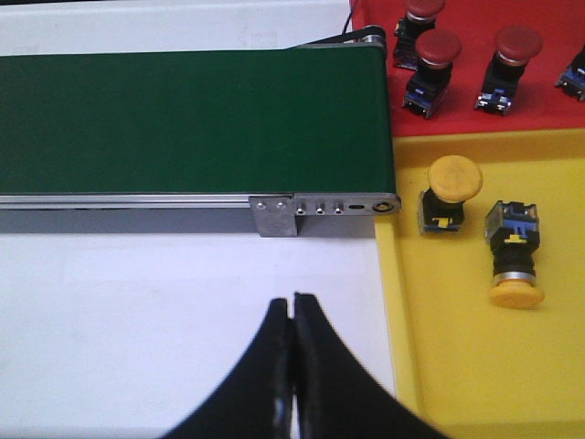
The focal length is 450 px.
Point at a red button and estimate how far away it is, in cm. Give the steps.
Location: (437, 46)
Edge pixels: (415, 46), (461, 46)
Span in pixels = 461 - 415 = 46 px
True span: about 3.7 cm
Depth = focal length * true span / span in pixels = 450 * 3.7 / 46 = 36.2 cm
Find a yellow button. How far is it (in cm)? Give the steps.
Location: (455, 178)
Edge pixels: (429, 179), (482, 179)
Span in pixels = 482 - 429 = 53 px
True span: about 3.6 cm
Depth = focal length * true span / span in pixels = 450 * 3.6 / 53 = 30.6 cm
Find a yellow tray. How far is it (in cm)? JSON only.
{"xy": [484, 369], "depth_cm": 33.5}
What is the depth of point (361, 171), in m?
0.344
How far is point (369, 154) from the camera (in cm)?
35.1
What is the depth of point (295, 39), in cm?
51.6
